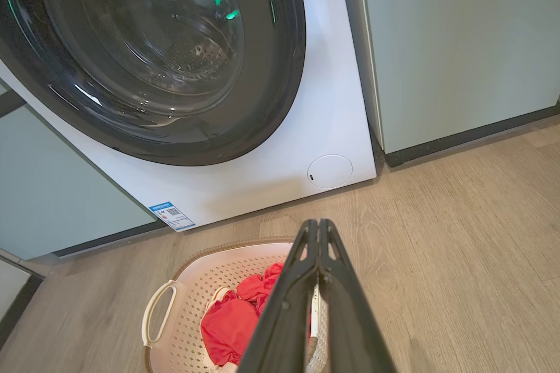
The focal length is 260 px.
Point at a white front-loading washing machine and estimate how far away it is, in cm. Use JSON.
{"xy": [197, 89], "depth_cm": 48.7}
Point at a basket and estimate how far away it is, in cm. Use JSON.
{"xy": [217, 270], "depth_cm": 52.5}
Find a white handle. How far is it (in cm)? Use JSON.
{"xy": [147, 340], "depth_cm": 40.0}
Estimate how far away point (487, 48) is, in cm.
48.9
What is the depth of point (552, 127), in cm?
65.2
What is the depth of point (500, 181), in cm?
59.2
